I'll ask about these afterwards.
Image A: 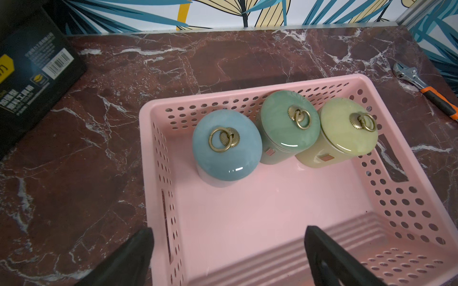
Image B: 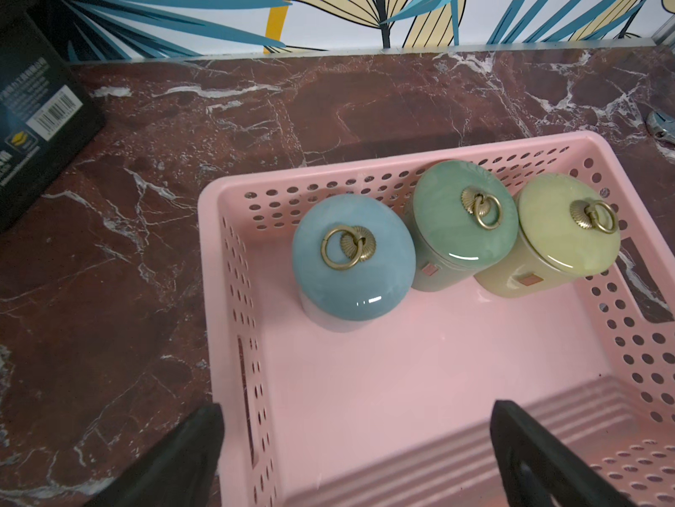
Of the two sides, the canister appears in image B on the right.
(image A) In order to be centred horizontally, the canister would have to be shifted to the left.
